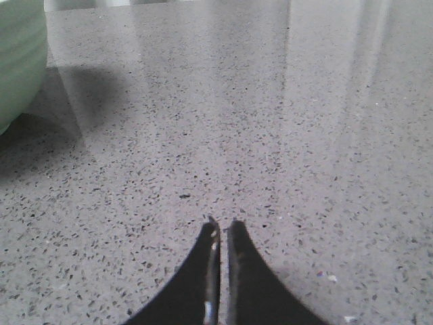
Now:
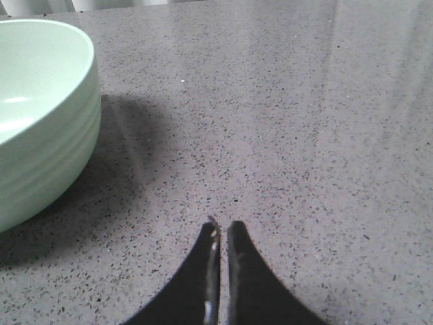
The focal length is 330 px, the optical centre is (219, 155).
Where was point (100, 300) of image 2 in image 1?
[34, 214]
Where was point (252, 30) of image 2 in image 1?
[209, 20]
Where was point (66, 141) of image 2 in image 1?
[3, 51]
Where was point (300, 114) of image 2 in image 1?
[251, 73]
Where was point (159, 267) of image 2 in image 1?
[101, 186]
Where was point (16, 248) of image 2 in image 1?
out of view
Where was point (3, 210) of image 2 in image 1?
out of view
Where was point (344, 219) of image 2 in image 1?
[288, 140]
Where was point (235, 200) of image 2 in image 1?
[184, 133]
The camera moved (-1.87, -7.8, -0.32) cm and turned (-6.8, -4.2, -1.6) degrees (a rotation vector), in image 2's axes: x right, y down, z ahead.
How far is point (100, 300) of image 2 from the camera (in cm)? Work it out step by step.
Same point in image 1: (34, 214)
Lens distortion: small
Corrected for the turn = (34, 214) rotated by (6.8, 4.2, 1.6) degrees = (66, 168)
Shift in y = 168 − 300 = -132 px
Pixels from centre = 168 − 155 = 13 px
Depth = (focal length × move down − pixels from centre × move ahead) / shift = (330 × (-7.8) − 13 × (-0.32)) / (-132) = (-2574 − (-4.16)) / (-132) = -2569.84 / (-132) = 19.5 cm
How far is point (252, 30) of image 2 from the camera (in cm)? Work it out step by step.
Same point in image 1: (209, 20)
Lens distortion: small
Corrected for the turn = (209, 20) rotated by (6.8, 4.2, 1.6) degrees = (238, -28)
Shift in y = -28 − 30 = -58 px
Pixels from centre = -28 − 155 = -183 px
Depth = (focal length × move down − pixels from centre × move ahead) / shift = (330 × (-7.8) − (-183) × (-0.32)) / (-58) = (-2574 − 58.56) / (-58) = -2632.56 / (-58) = 45.4 cm
